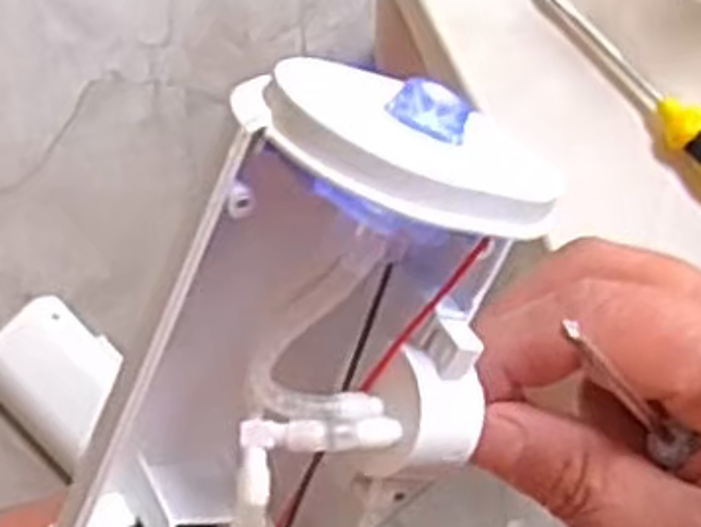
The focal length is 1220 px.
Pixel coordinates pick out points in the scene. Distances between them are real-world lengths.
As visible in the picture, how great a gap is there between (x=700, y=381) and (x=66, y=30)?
62.9 centimetres

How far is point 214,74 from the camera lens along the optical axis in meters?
0.775

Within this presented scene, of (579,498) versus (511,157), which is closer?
(579,498)

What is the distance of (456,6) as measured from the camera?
535 mm

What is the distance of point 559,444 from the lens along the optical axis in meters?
0.249

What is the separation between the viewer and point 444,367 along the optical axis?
23.4 cm

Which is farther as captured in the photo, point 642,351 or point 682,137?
point 682,137

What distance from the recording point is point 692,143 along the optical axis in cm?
51.1

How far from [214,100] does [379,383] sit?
0.554 meters

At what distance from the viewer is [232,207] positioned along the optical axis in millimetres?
198

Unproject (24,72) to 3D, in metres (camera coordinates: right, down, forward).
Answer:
(-0.207, -0.121, 0.780)

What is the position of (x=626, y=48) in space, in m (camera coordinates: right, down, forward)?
(0.123, -0.096, 0.539)

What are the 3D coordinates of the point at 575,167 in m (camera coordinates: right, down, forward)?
(0.098, -0.042, 0.526)

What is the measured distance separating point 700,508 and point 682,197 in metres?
0.299

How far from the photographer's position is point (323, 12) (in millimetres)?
785

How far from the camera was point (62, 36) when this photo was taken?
2.568 feet

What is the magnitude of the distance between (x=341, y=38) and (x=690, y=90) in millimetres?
305

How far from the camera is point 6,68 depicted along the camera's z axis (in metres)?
0.781

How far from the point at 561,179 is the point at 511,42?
0.065 meters

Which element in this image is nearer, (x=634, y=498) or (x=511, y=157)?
(x=634, y=498)

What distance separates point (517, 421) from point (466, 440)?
0.020 meters
